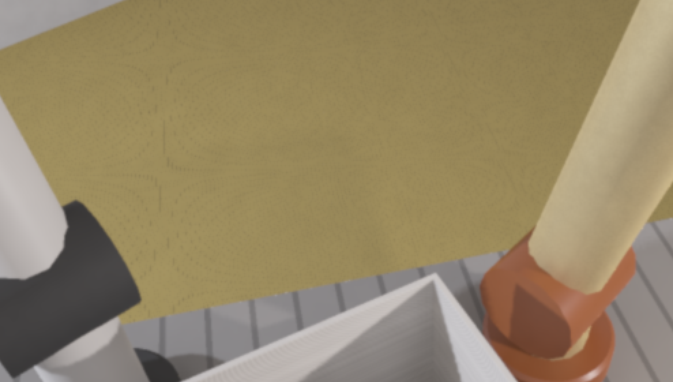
For this image, determine the depth of the spot at pixel (431, 33). In metres, please.
Answer:
2.64 m
Measured from the camera, is the spot at pixel (209, 213) farther than the spot at pixel (74, 231)?
Answer:
yes
From where this photo was taken, how far away is the spot at pixel (260, 227), in metres?
Answer:
2.01 m
The spot at pixel (245, 324) closer than the spot at pixel (418, 66)?
Answer:
yes
What depth does the camera see the spot at pixel (591, 87) at, in metres?
Answer:
2.33 m
Straight-line distance, the spot at pixel (591, 87) to the spot at pixel (245, 324), in metres?
Answer:
1.87 m
How far is the spot at pixel (74, 231) from the spot at pixel (260, 227), in metres?
Answer:
1.46 m
Tell me the distance between the spot at pixel (209, 213) and the spot at pixel (431, 33). In metres, please.
Answer:
1.09 m
